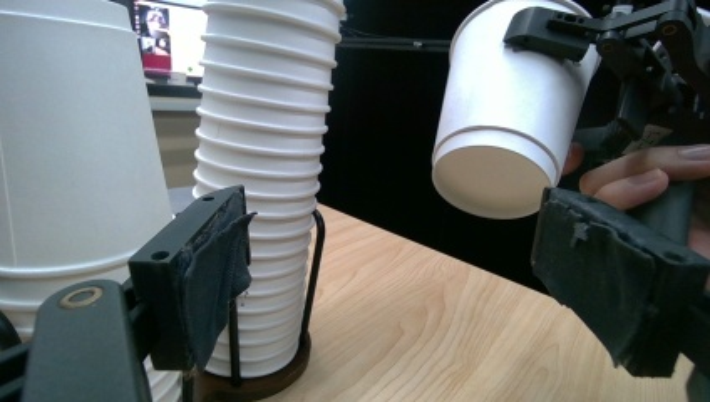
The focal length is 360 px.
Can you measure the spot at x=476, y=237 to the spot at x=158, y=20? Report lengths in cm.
Around 179.0 centimeters
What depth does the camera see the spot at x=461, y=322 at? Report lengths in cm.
Around 38.7 centimeters
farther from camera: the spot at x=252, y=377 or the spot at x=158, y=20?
The spot at x=158, y=20
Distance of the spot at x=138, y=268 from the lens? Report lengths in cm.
Around 6.5 centimeters
